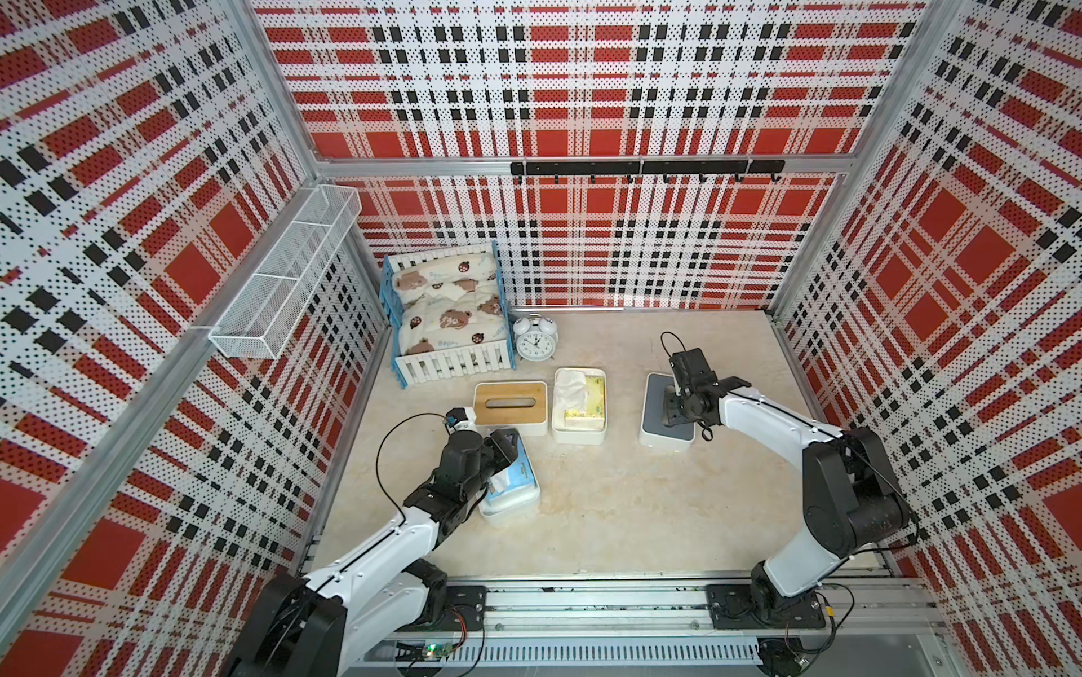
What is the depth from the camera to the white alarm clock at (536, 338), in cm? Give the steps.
Real size ≈ 13.7 cm
Edges: (536, 313), (536, 363)
Apparent size = 363 - 313 = 50 px
Focal length ≈ 410 px
Depth = focal length * real size / apparent size = 410 * 13.7 / 50 = 112.3 cm
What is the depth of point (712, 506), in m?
0.869
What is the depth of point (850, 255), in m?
0.968
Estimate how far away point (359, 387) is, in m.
1.125
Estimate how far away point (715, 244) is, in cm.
111.8
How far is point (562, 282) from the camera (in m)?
1.234
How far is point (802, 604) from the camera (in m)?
0.686
